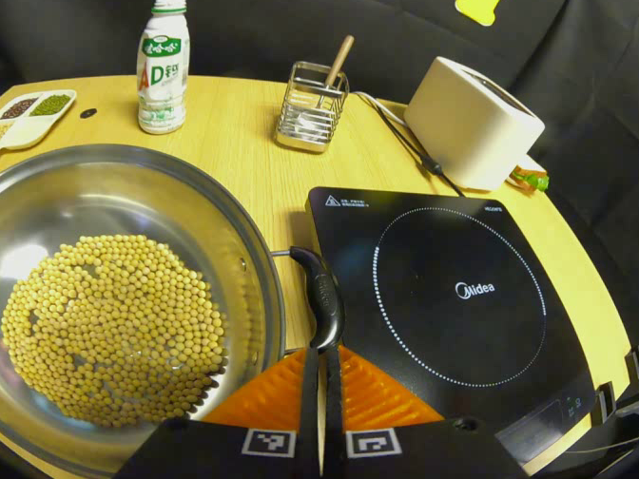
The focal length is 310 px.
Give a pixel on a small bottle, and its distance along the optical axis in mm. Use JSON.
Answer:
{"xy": [163, 67], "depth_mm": 266}

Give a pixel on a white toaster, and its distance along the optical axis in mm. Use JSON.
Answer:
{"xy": [475, 124], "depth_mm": 359}

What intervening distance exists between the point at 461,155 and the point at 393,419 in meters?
0.420

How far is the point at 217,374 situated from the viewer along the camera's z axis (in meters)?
0.185

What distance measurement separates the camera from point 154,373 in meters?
0.170

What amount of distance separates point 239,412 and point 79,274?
19.4cm

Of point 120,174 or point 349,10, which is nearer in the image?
point 120,174

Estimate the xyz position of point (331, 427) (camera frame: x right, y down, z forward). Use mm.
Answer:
(4, 68, 80)

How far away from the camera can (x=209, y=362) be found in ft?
0.616

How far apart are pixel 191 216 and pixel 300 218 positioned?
0.124m

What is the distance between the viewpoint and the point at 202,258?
22.8 centimetres

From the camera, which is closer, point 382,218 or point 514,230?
point 382,218

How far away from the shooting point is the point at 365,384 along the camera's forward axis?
0.107 meters

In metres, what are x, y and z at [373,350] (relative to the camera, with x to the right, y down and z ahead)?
(0.035, 0.083, 0.186)

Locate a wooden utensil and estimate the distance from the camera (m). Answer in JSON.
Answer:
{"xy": [339, 59], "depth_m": 0.368}

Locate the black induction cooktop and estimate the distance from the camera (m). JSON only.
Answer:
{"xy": [461, 293], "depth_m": 0.233}

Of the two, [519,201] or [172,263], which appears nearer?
[172,263]

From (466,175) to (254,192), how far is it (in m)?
0.309

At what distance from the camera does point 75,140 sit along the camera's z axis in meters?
0.296

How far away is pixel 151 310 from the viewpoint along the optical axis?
7.65 inches

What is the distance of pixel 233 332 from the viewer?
0.661ft
